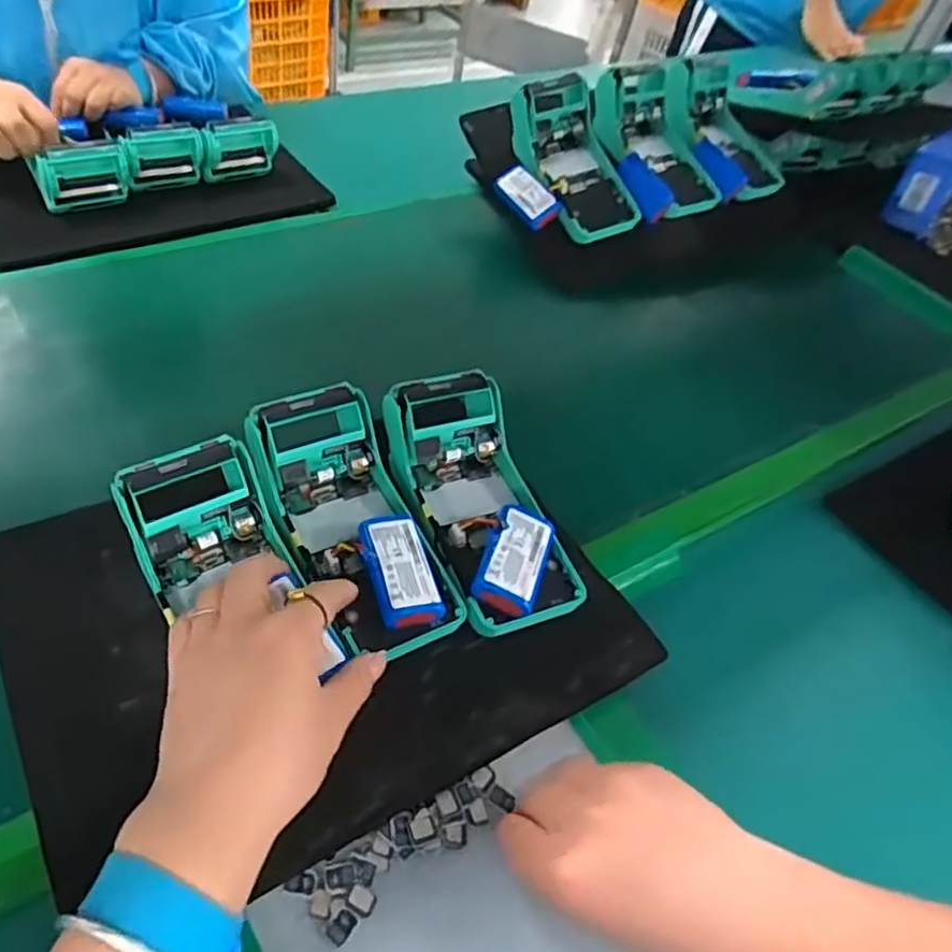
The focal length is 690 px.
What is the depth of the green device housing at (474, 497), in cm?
43.7
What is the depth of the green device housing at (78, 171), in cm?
65.5
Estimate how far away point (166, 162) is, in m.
0.680
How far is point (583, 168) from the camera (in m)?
0.678
